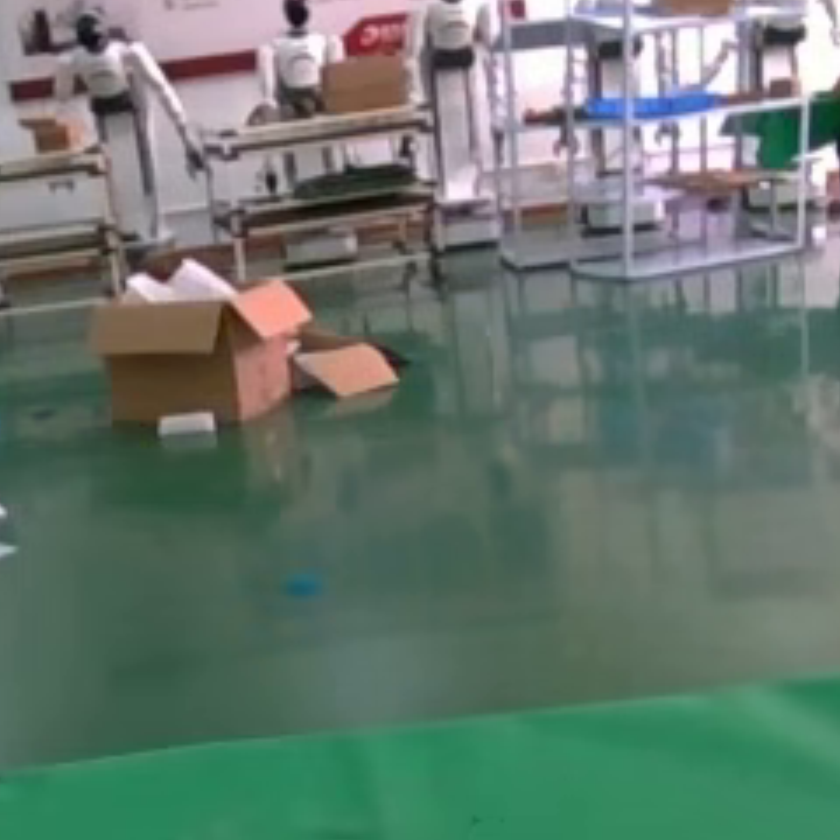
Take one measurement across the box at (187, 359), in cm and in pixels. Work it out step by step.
Physical size ≈ 58.2 cm
Opposite edges: (105, 369), (290, 347)
Size in the image = √((290 − 105)² + (369 − 347)²) = 186 px
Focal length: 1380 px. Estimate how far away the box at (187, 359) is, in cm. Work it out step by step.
Depth = focal length × physical size / size in the image = 1380 × 58.2 / 186 = 431.8 cm
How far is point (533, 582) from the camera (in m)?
2.980
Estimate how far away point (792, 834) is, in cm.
61.4
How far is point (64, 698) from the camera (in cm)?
267.0
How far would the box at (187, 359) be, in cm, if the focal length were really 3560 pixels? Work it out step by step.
Depth = focal length × physical size / size in the image = 3560 × 58.2 / 186 = 1113.9 cm
